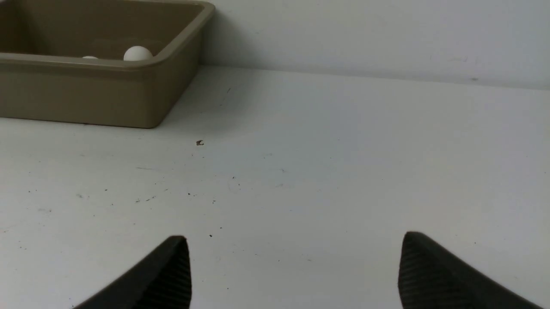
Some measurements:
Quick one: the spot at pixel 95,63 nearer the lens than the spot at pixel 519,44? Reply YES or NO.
YES
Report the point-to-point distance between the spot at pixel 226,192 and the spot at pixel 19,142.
That's roughly 24.5 cm.
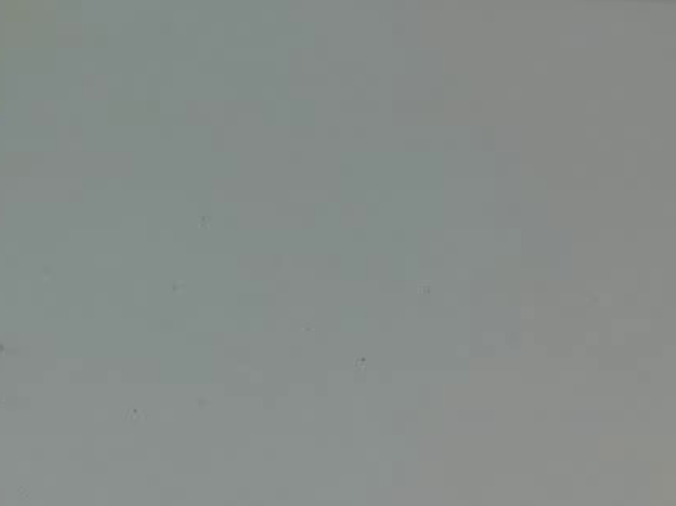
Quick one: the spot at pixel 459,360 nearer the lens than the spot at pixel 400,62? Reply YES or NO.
YES
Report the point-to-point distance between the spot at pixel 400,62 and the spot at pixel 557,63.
That's roughly 5.8 cm.
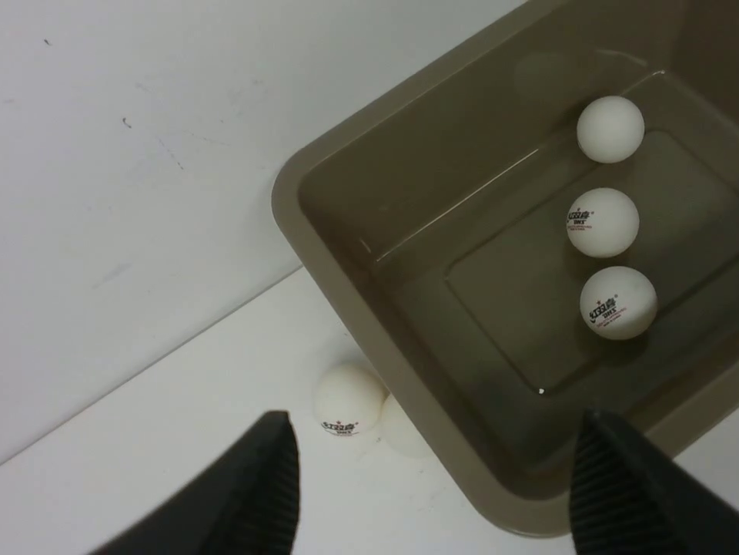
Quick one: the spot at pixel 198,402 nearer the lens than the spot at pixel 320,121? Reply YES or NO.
NO
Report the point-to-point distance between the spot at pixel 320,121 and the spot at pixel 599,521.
That's roughly 29.3 cm.
